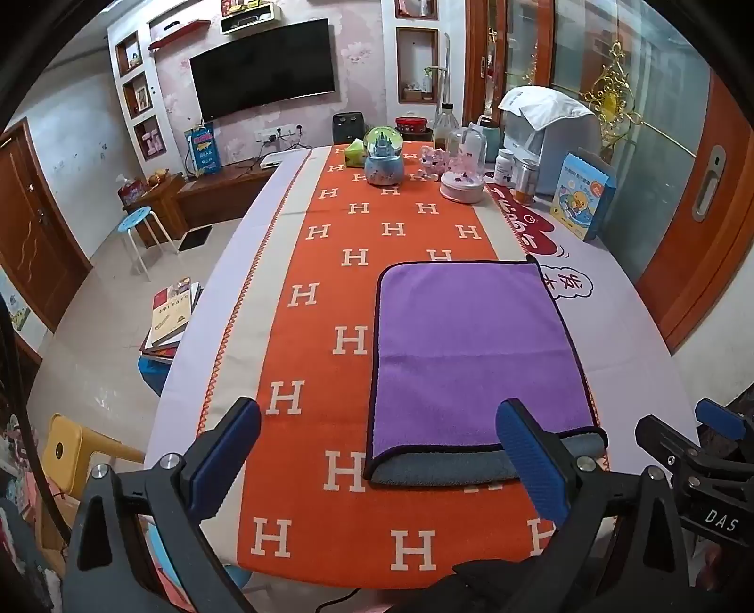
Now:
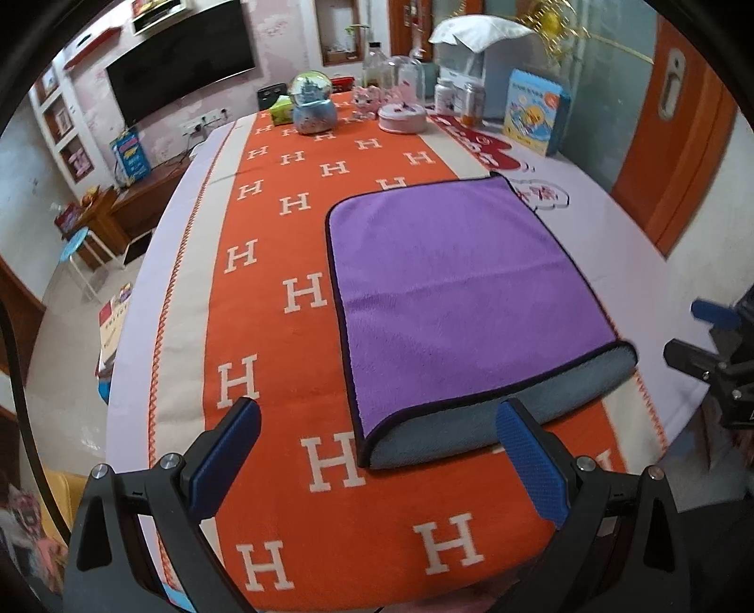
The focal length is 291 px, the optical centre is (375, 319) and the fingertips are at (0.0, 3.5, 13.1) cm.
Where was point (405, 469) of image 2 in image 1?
[397, 488]
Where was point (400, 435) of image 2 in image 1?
[399, 463]
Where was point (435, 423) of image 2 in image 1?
[427, 460]
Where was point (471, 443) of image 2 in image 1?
[450, 480]
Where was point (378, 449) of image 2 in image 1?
[379, 469]
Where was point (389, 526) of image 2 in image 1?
[373, 526]
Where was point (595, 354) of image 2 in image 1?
[571, 434]
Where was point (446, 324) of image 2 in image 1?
[453, 388]
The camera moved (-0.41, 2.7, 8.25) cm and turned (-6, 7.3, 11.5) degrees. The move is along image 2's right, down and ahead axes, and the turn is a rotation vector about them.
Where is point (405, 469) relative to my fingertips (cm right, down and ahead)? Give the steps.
Match in image 1: (397, 488)
Lens distortion: too large to triangulate
Estimated depth ≈ 20.3 cm
Right of the camera ≈ 2.4 cm
Down from the camera ≈ 11.6 cm
Offset = (right, down, depth) - fingertips = (2.4, 11.6, 20.3) - (0.0, 3.5, 13.1) = (2.4, 8.1, 7.2) cm
Between the fingers? no
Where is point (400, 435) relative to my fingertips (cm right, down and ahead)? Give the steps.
Match in image 1: (399, 463)
Lens distortion: too large to triangulate
Estimated depth ≈ 19.7 cm
Right of the camera ≈ 1.8 cm
Down from the camera ≈ 8.4 cm
Offset = (right, down, depth) - fingertips = (1.8, 8.4, 19.7) - (0.0, 3.5, 13.1) = (1.8, 4.9, 6.6) cm
Between the fingers? no
